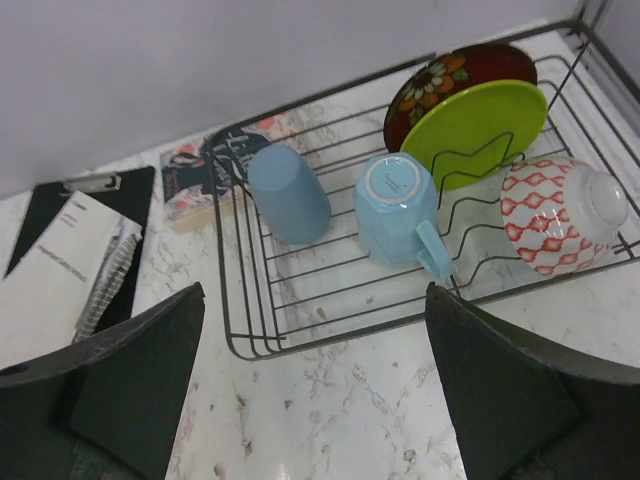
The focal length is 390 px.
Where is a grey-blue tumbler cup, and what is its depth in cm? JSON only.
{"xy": [288, 195], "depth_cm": 36.7}
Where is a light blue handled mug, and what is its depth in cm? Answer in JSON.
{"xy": [400, 215], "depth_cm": 32.7}
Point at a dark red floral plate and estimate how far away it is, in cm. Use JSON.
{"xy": [450, 75], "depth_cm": 35.1}
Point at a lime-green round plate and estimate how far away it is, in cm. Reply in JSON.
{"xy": [475, 125], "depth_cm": 36.8}
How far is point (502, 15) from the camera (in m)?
0.518
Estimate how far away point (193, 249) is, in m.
0.503
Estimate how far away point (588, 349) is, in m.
0.368
